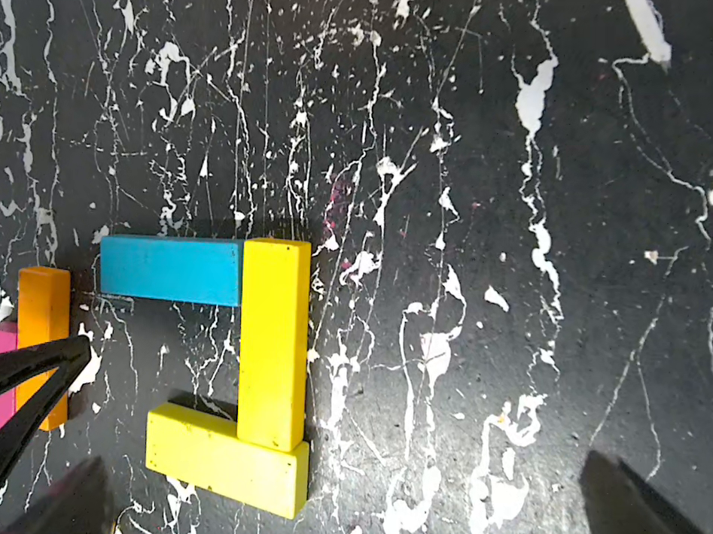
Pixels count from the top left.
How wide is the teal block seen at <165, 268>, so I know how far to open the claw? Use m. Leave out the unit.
0.030

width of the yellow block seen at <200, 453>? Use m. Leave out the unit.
0.032

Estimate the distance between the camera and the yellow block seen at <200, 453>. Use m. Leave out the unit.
0.254

